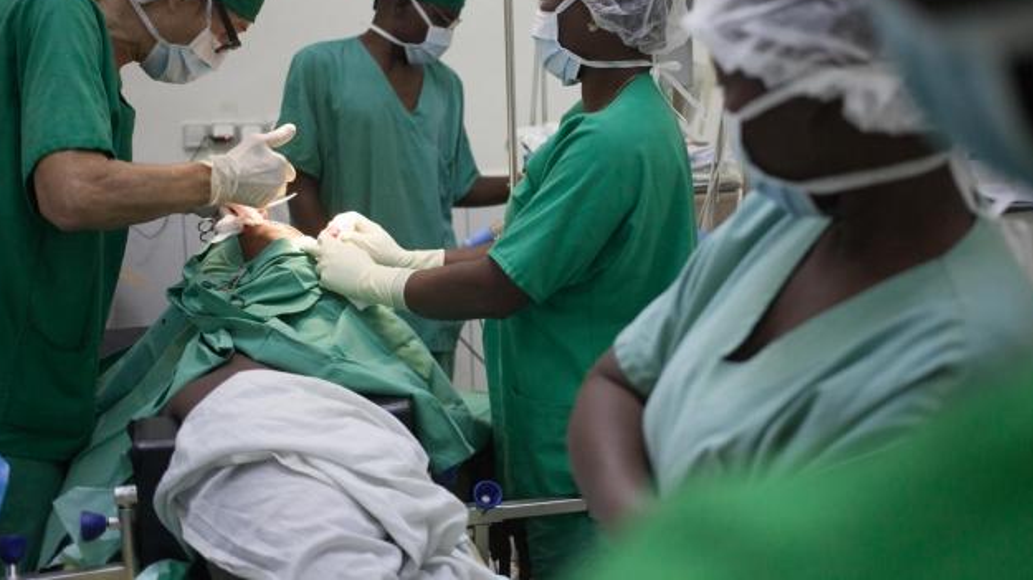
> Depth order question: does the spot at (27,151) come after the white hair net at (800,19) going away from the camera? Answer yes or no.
yes
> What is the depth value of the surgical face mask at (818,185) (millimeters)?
1364 mm
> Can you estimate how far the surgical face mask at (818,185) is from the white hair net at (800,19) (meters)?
0.137 m
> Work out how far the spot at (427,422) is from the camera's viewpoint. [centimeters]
234.9 cm
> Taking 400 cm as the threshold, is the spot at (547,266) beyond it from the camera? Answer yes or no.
no
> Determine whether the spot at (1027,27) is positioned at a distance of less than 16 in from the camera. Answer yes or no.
no
